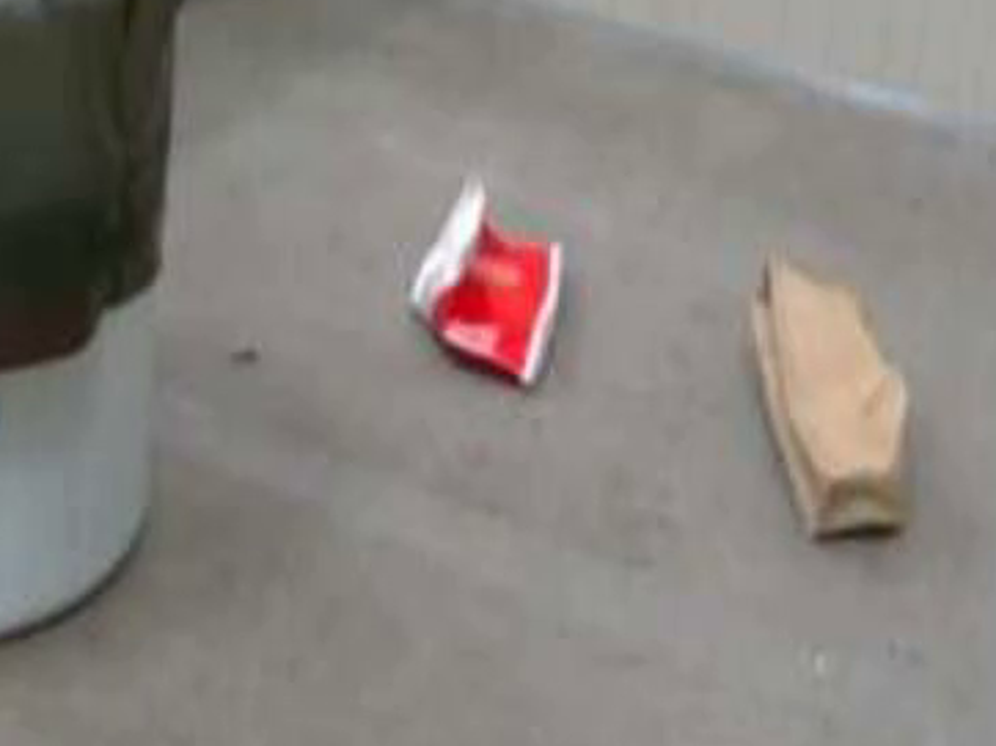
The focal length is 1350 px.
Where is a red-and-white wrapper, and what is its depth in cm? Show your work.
Location: (482, 282)
Opposite edges: (429, 247), (555, 320)
Size in the image = √((555 - 429)² + (320 - 247)²) = 146 px
Physical size ≈ 10.1 cm
Depth = focal length × physical size / size in the image = 1350 × 10.1 / 146 = 93.4 cm
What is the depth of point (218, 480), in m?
0.831
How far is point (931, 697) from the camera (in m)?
0.733
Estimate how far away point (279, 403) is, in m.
0.903
